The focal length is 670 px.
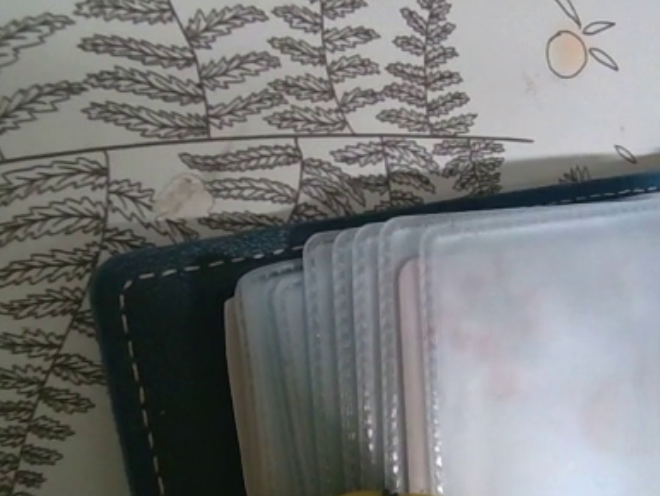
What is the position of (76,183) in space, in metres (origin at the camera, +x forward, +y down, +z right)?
(0.085, -0.008, -0.031)

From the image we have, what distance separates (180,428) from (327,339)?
22mm

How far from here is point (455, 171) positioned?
0.343ft

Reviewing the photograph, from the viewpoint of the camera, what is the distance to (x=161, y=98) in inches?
3.45

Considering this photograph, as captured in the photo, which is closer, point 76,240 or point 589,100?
point 76,240

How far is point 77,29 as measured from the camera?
84mm

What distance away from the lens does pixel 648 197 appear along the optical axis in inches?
4.18

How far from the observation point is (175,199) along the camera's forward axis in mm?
89

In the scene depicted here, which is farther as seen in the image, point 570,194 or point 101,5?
point 570,194

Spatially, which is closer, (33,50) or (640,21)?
(33,50)

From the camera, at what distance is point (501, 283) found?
9.1 cm

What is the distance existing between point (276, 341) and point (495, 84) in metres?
0.055

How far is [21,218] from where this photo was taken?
83mm

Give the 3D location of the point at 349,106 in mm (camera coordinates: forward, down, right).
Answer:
(97, -20, 3)

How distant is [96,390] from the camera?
0.087 meters

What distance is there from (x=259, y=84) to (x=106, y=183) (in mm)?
24

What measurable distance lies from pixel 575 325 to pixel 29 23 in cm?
8.2
